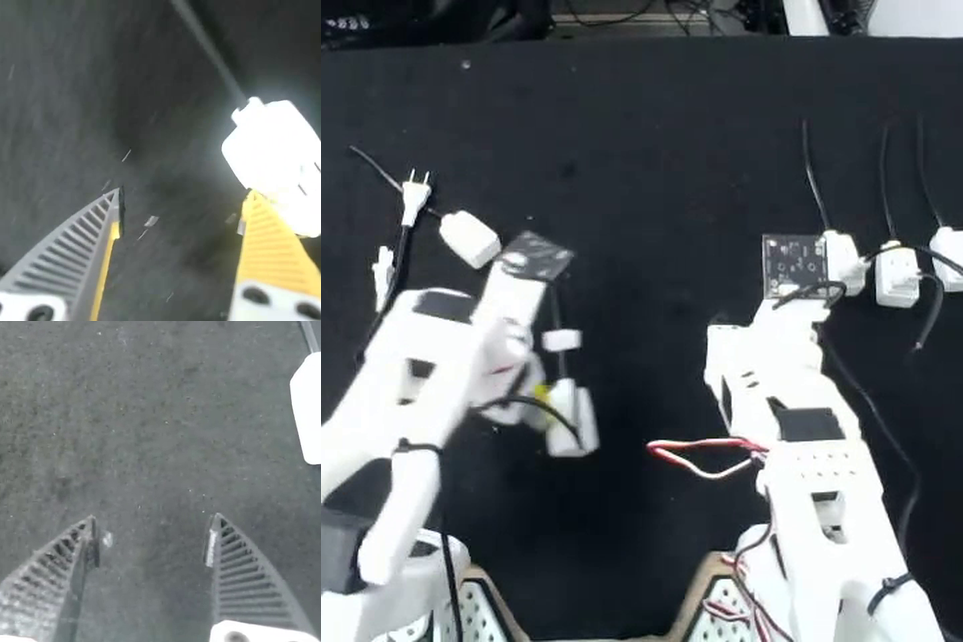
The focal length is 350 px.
- Depth to the spot at (70,592), please. Measure in centimeters. Format: JSON
- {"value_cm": 9.5}
- At what distance from the camera does the spot at (18,601) appear? Measure in centimeters. Format: JSON
- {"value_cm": 8.7}
- Estimate the camera's range to the spot at (127,352). Measure in centimeters. Format: JSON
- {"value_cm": 19.7}
- Which of the spot at (60,334) or the spot at (231,519) is the shorter distance from the camera? Format: JSON
- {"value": "spot at (231,519)"}
- What's the camera's distance to the spot at (48,398)? Measure in centimeters. Format: JSON
- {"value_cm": 18.9}
